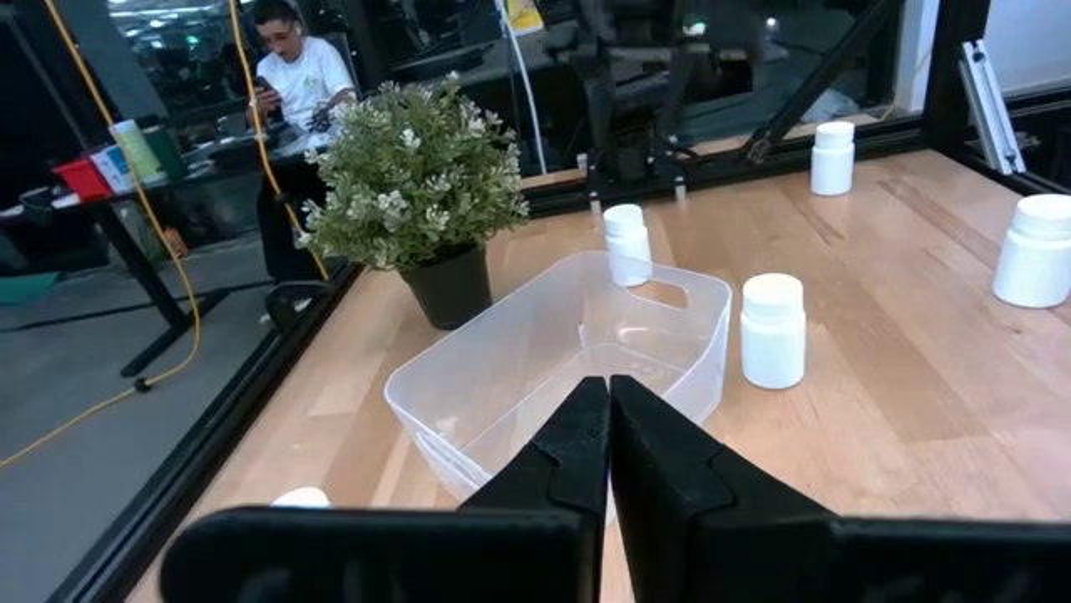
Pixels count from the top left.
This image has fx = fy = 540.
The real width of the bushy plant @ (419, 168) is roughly 15.8 centimetres.
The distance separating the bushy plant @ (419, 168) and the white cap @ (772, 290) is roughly 26.9 centimetres.
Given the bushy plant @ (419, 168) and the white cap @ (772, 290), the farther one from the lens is the bushy plant.
